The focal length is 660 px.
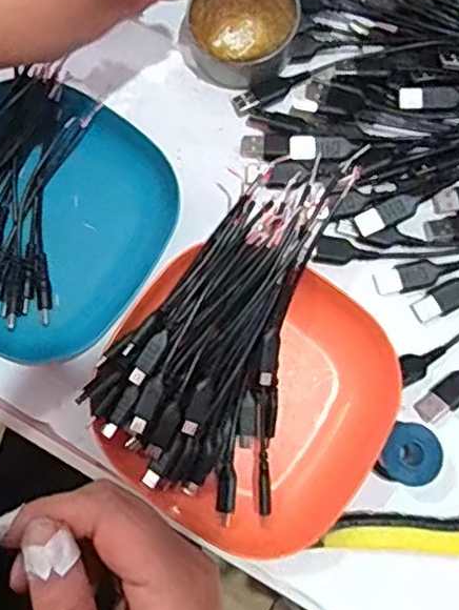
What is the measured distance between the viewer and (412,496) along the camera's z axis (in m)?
0.372

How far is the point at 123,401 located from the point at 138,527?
90mm

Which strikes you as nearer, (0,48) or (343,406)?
(0,48)

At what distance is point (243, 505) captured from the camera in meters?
0.352

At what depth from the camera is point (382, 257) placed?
0.383m

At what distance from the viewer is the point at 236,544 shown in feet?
1.119

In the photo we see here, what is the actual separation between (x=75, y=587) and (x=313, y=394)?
169 mm

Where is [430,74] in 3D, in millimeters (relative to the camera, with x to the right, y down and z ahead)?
(115, -134, 384)

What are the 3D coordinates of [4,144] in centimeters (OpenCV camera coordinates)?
(-12.5, -8.9, 34.9)

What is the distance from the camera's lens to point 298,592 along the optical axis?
1.186 ft

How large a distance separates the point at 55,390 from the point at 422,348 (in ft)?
0.659

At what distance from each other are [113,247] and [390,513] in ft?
0.666

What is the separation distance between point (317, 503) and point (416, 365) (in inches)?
3.65

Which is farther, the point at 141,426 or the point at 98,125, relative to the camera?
the point at 98,125

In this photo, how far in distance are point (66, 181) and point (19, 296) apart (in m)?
0.070

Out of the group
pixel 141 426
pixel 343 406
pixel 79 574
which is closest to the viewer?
pixel 79 574

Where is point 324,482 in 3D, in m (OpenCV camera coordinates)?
(0.046, 0.087, 0.347)

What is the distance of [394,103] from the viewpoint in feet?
1.271

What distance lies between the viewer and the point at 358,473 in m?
0.342

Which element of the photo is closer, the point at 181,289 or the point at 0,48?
the point at 0,48

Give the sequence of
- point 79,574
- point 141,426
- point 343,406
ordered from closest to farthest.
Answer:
point 79,574 < point 141,426 < point 343,406

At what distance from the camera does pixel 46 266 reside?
358mm

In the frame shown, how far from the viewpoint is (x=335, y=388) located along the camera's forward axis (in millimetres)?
361
